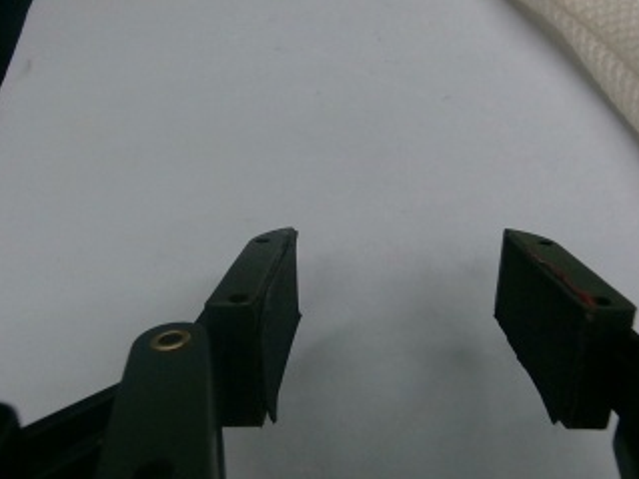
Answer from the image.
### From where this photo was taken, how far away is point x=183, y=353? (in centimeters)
6.5

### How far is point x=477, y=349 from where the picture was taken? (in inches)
4.5

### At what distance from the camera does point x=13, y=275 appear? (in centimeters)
13.8

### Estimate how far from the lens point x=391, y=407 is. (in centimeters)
10.7

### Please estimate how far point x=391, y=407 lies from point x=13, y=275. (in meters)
0.118

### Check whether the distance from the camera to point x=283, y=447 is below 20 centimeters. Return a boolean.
true

